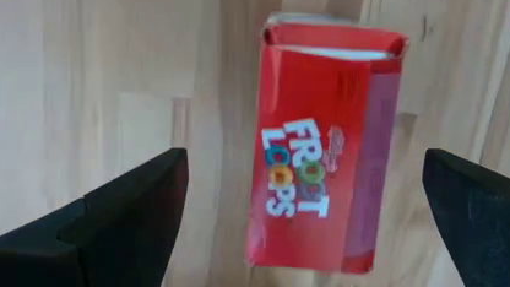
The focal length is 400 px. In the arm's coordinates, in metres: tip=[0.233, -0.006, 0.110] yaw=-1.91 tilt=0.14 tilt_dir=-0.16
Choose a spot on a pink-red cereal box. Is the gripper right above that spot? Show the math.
Pink-red cereal box: pixel (323, 163)
Where the gripper would land: (311, 168)
Offset right in the image ≈ 0.002 m
Offset up in the image ≈ 0.002 m
Image right, in the arm's axes = (cos(yaw), sin(yaw)) = (cos(-1.91), sin(-1.91)) = (-0.333, -0.943)
Image up, in the arm's axes = (-sin(yaw), cos(yaw)) = (0.943, -0.333)
Move = offset right × image right + offset up × image up = 0.002 × (-0.333, -0.943) + 0.002 × (0.943, -0.333) = (0.001, -0.003) m
Target = tip + move = (0.233, -0.006) + (0.001, -0.003) = (0.234, -0.009) m
Distance to move = √(0.001² + (-0.003)²) = 0.003 m
Lined up (within 0.02 m)? 0.003 < 0.02, so yes
